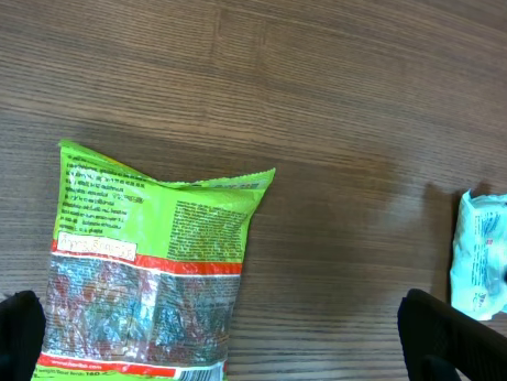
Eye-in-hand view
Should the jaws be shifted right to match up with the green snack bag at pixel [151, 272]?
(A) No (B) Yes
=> (A) No
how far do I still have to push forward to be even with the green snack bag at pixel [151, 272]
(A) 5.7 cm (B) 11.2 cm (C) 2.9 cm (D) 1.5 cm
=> (B) 11.2 cm
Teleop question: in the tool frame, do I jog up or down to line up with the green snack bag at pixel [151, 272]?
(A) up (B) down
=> (B) down
